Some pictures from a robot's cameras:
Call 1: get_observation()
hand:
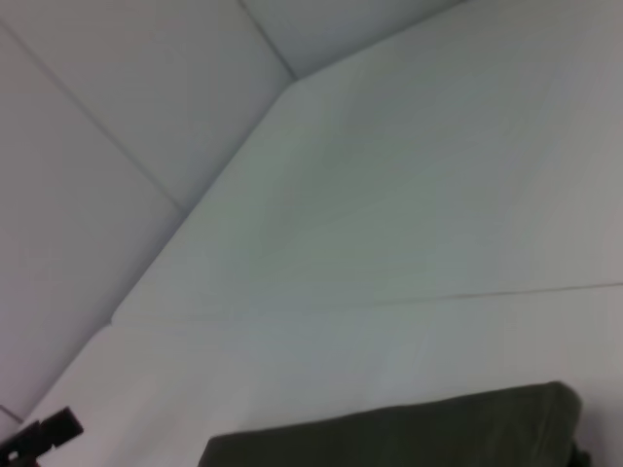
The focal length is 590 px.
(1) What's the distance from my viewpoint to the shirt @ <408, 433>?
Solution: Close to 36.9 cm.
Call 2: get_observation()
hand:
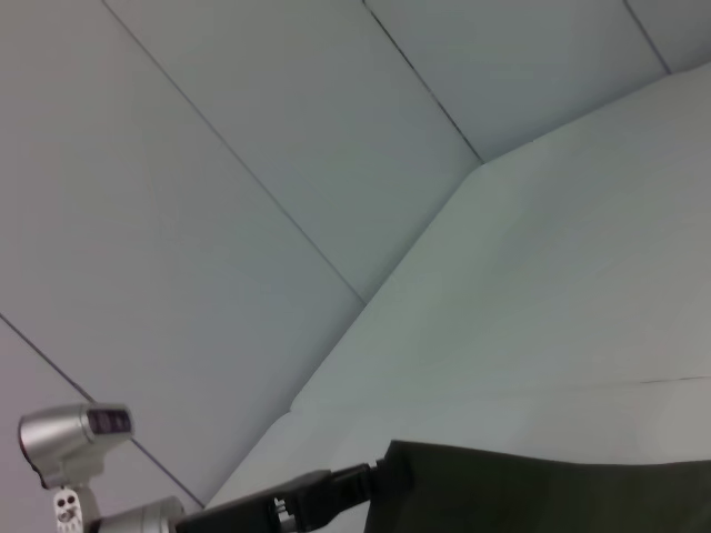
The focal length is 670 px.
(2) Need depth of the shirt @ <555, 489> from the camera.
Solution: Roughly 46.1 cm from the viewpoint.
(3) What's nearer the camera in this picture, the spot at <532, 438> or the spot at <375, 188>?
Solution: The spot at <532, 438>, it seems.
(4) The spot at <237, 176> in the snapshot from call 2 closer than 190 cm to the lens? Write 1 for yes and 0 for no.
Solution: 1
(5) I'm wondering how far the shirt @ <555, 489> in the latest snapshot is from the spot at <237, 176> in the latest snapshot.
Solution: It's about 68.1 cm.
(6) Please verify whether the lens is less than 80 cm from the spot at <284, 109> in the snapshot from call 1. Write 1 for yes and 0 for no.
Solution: 0
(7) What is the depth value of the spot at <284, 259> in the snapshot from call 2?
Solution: 101.7 cm or so.
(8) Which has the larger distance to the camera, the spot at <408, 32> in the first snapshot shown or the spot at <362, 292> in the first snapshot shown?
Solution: The spot at <408, 32> in the first snapshot shown is the more distant one.
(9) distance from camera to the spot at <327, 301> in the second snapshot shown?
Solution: Roughly 104.8 cm.
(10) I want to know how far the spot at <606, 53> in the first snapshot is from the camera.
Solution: Approximately 55.3 cm.
